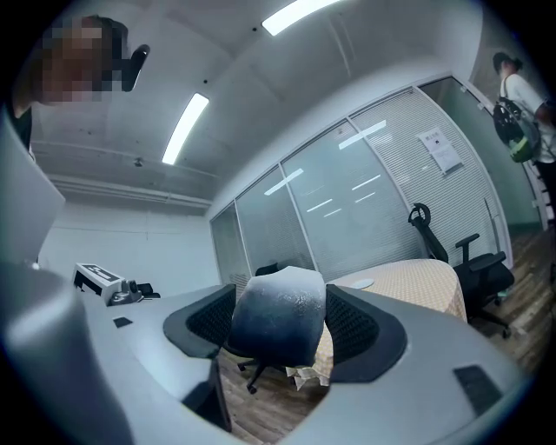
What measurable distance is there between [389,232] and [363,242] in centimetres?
26.2

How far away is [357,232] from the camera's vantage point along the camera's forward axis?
46.26 inches

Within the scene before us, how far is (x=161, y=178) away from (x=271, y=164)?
2.534m

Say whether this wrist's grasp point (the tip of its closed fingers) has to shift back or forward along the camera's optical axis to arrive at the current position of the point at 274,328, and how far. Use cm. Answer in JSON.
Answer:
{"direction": "back", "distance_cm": 3.6}

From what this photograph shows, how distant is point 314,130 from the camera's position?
1.485 m

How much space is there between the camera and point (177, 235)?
2.301 meters

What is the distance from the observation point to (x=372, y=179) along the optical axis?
111.0 cm

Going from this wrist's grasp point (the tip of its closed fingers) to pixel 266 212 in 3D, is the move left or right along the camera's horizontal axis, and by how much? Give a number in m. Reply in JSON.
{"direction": "left", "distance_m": 0.172}

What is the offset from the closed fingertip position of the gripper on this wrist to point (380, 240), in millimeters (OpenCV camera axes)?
(960, 128, 935)

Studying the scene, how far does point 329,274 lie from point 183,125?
243.6 centimetres

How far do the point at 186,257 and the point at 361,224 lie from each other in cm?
293.1

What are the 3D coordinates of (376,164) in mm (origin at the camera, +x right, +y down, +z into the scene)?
(982, -566, 1083)

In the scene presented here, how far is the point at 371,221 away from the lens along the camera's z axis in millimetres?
1106

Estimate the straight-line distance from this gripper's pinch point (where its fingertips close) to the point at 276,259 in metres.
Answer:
1.661

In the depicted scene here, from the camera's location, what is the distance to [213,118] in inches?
72.20

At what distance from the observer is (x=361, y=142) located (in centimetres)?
116.5

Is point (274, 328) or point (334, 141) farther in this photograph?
point (334, 141)

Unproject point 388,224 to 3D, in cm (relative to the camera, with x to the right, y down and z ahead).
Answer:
(101.6, 3.4, 100.8)

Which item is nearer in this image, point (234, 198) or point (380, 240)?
point (380, 240)

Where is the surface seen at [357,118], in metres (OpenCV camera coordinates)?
(0.925, -1.206, 1.177)

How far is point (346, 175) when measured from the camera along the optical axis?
1.266 meters

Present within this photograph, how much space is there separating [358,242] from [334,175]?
2.498 ft

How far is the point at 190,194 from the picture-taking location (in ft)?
9.030

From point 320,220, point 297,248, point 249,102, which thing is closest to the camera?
point 320,220

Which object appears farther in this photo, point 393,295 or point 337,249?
point 337,249

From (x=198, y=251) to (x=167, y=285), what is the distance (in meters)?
0.898

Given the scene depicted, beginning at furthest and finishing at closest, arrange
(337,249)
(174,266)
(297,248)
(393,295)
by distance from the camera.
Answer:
(174,266)
(297,248)
(337,249)
(393,295)
